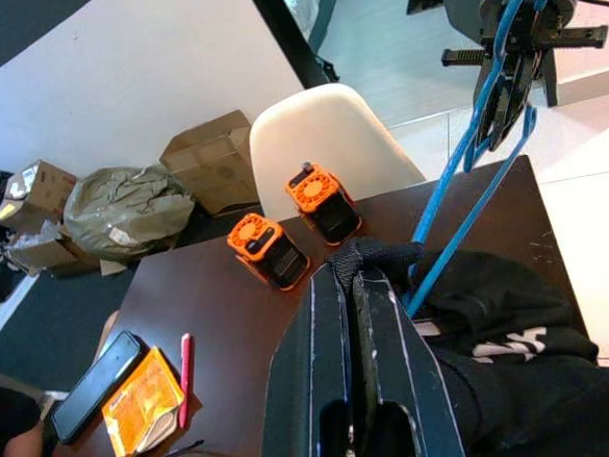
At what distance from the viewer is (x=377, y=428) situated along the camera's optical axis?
0.223 ft

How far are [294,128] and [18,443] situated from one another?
2.623 feet

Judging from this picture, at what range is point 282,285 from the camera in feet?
2.003

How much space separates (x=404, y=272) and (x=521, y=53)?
0.291 m

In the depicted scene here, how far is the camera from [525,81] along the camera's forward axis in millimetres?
336

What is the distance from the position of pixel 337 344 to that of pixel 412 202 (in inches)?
22.02

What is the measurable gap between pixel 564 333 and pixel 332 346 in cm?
35.5

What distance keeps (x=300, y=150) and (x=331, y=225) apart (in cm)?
34.1

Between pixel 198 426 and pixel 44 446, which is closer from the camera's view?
pixel 198 426

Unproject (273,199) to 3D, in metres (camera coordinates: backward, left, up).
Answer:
(-0.964, 0.071, 0.067)

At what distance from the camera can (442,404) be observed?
6.7cm

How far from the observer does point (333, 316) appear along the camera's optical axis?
0.270ft

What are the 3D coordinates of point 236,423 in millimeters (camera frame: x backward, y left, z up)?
(-522, 83, -237)

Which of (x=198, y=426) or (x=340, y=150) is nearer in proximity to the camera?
(x=198, y=426)

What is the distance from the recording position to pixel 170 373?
2.053 ft

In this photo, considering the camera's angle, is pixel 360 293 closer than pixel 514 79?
Yes

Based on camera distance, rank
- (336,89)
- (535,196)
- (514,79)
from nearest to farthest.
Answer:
1. (514,79)
2. (535,196)
3. (336,89)

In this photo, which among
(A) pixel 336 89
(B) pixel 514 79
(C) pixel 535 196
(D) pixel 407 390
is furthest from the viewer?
(A) pixel 336 89

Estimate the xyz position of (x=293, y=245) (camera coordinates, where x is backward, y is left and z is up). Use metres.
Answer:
(-0.599, 0.016, -0.023)

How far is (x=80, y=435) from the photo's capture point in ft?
2.161

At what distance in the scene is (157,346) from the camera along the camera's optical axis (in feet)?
2.272

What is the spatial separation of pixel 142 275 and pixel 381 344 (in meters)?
0.852

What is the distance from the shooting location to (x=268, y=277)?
60.0 cm
